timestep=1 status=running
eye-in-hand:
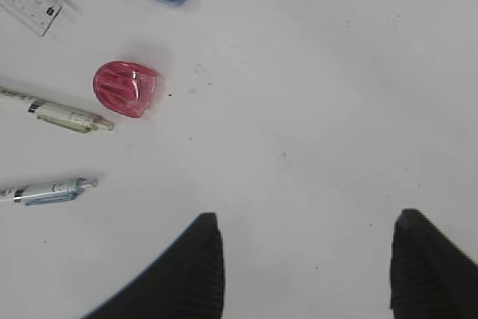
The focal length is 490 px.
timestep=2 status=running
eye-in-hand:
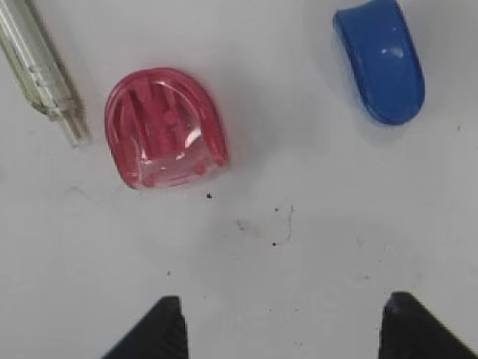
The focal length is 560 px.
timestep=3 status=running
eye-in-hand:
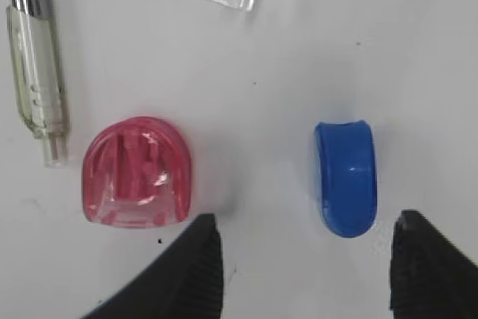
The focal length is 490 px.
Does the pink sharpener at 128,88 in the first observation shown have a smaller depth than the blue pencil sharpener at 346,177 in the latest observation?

no

